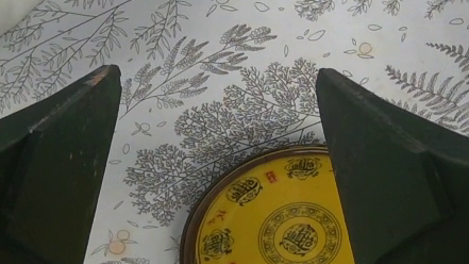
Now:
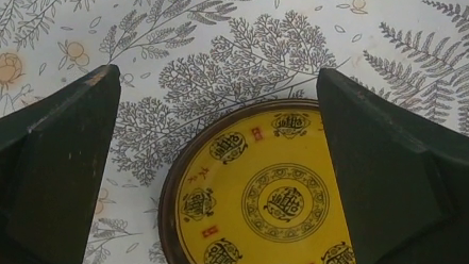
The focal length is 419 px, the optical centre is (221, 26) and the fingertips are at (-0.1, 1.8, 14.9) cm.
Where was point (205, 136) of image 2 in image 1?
[222, 184]
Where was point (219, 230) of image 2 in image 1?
out of view
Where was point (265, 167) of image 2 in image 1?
[280, 207]
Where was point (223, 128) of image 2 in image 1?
[239, 173]
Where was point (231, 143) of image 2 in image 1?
[246, 186]
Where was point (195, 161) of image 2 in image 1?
[213, 205]
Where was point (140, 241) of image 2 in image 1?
out of view
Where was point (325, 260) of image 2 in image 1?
out of view
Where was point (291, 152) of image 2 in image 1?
[304, 192]
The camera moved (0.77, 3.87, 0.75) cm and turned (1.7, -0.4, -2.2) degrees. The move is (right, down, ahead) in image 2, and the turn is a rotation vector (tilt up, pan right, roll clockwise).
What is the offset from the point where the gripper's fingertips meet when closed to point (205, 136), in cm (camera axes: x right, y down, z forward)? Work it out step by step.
Same point in image 1: (222, 184)
Lens distortion: small
Corrected for the turn = (222, 184) rotated by (-1.7, 0.4, 2.2) degrees = (219, 198)
Disparity in y = 198 - 136 = 62 px
Pixels from centre = 198 - 26 = 172 px
Depth = (focal length · move down - pixels from centre · move ahead) / disparity = (419 · 3.87 - 172 · 0.75) / 62 = (1621.53 - 129) / 62 = 1492.53 / 62 = 24.1 cm
Right of the camera = (x - centre x) · depth / focal length = (205 - 221) · 24.1 / 419 = -0.9 cm
Down from the camera = (y - centre y) · depth / focal length = (136 - 26) · 24.1 / 419 = 6.3 cm
From the fingertips = (right, down, depth) - fingertips = (-0.9, 6.3, 24.1) - (-0.1, 1.8, 14.9) = (-0.8, 4.5, 9.2) cm
Between the fingers? no
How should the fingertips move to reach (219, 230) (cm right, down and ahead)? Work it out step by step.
Same point in image 1: out of view, so can't triangulate
Depth by eye ≈ 26.4 cm
Right of the camera = (x - centre x) · depth / focal length = (219 - 221) · 26.4 / 419 = -0.1 cm
Down from the camera = (y - centre y) · depth / focal length = (230 - 26) · 26.4 / 419 = 12.9 cm
From the fingertips = (right, down, depth) - fingertips = (-0.1, 12.9, 26.4) - (-0.1, 1.8, 14.9) = (0.0, 11.1, 11.5) cm
Between the fingers? no
